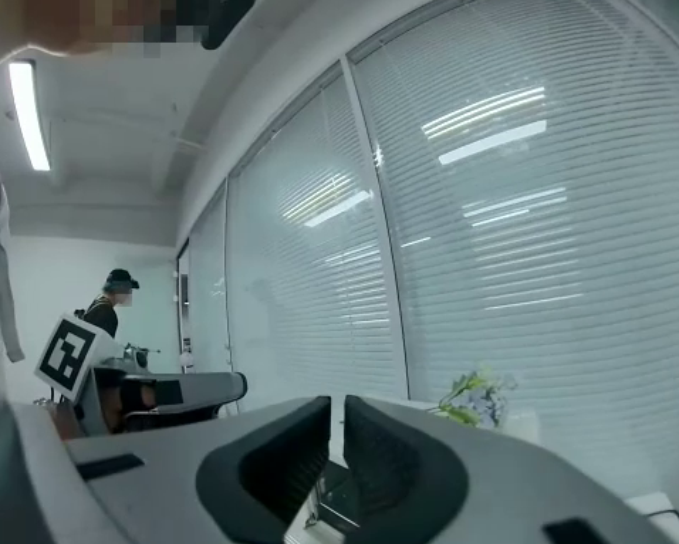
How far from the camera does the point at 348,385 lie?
0.625 meters

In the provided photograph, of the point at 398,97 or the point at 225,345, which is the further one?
the point at 225,345

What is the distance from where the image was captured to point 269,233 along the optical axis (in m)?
1.010

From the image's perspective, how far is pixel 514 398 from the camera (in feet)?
1.118

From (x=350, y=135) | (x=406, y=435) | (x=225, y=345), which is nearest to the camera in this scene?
(x=406, y=435)

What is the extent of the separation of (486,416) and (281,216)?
3.211 feet

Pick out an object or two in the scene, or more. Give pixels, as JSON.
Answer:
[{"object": "person", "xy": [112, 301]}]

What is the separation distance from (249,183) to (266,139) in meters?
0.293

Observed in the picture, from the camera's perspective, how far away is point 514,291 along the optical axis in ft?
1.253

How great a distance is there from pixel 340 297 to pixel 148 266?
322.1cm

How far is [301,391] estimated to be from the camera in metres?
0.759

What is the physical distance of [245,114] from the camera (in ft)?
4.800

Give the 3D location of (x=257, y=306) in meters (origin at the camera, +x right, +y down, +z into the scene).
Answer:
(-0.408, 0.167, 1.018)

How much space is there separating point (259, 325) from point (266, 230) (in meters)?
0.474

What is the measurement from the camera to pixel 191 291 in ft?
6.530

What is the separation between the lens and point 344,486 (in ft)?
1.207

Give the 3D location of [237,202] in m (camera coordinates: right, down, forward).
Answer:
(-0.667, -0.470, 1.317)
